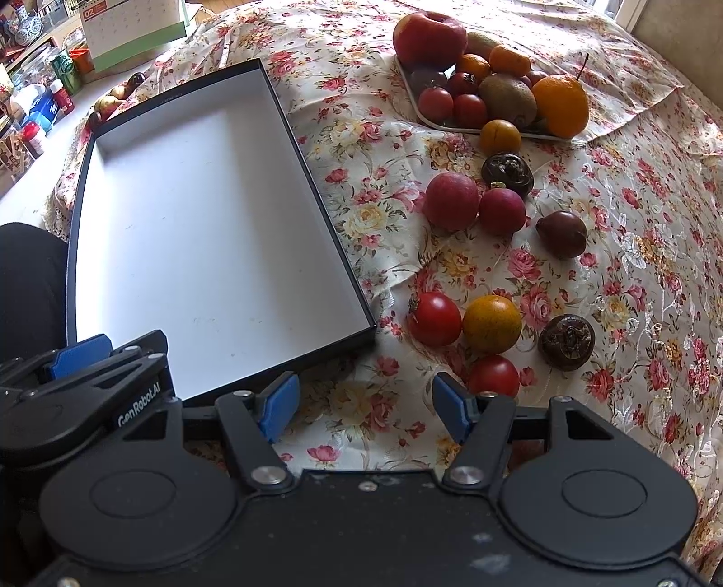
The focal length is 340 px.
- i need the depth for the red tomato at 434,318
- 8.1 in
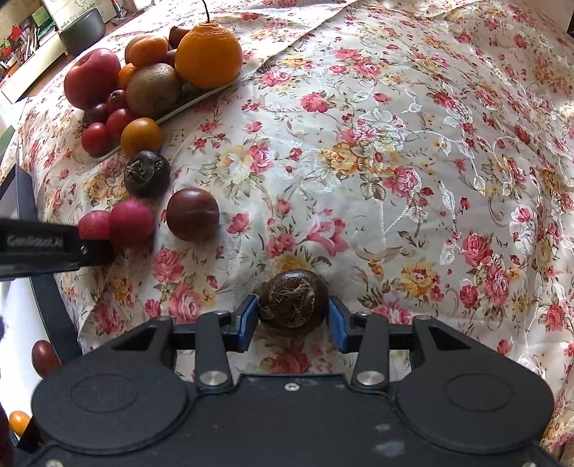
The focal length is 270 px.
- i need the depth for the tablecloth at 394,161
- 7.2 in
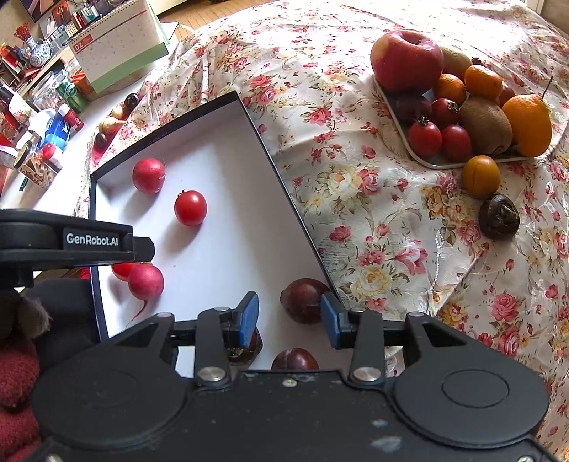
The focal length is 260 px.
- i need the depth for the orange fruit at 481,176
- 7.2 in
